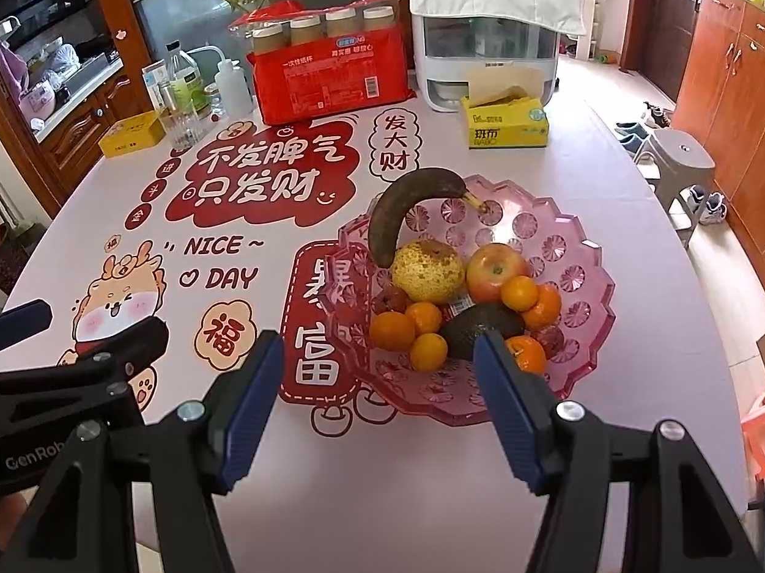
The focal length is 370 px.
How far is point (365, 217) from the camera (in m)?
0.397
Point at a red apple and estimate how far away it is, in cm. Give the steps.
Pixel: (495, 271)
Endpoints: (468, 293), (515, 249)
Size in pixels = √((515 − 468)² + (293 − 249)²) = 64 px
True size ≈ 6.4 cm
Depth = focal length × true size ÷ size in pixels = 370 × 6.4 ÷ 64 = 37.0 cm
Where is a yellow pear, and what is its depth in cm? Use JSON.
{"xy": [427, 271], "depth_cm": 34.7}
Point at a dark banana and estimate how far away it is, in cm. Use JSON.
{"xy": [409, 204], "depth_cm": 38.4}
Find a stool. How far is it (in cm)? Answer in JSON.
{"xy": [678, 161], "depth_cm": 99.5}
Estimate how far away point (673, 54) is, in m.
1.918
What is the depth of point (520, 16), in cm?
47.5
